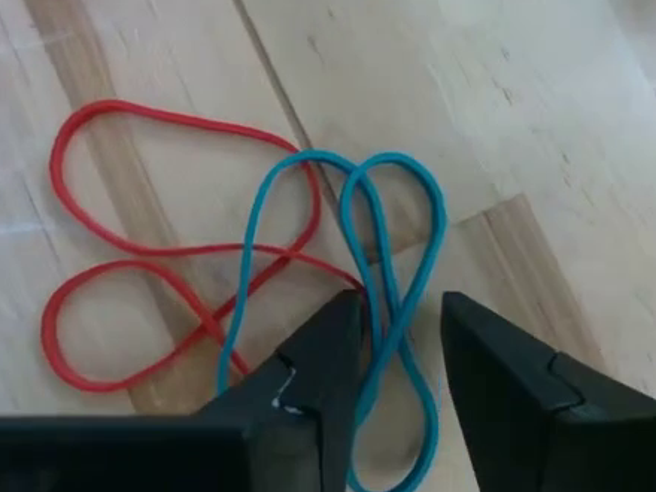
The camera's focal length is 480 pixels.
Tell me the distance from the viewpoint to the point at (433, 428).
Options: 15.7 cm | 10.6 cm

10.6 cm

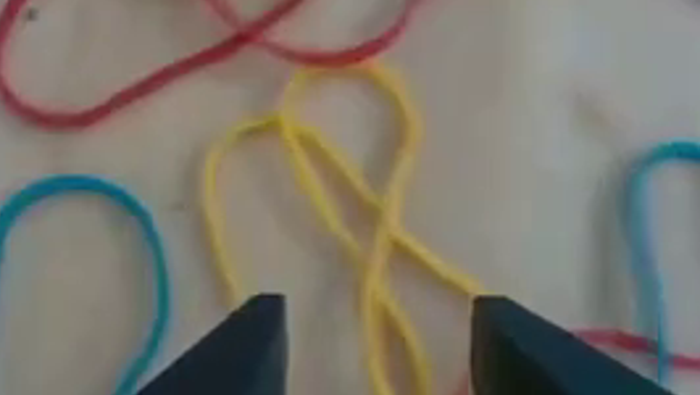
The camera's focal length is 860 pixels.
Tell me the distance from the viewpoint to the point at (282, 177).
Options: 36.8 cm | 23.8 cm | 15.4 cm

15.4 cm

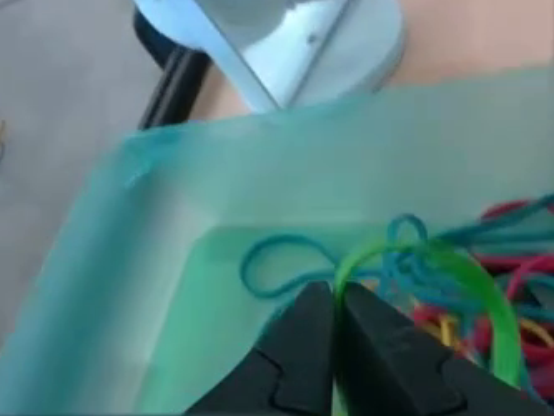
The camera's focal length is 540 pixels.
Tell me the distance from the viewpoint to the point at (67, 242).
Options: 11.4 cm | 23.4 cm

23.4 cm

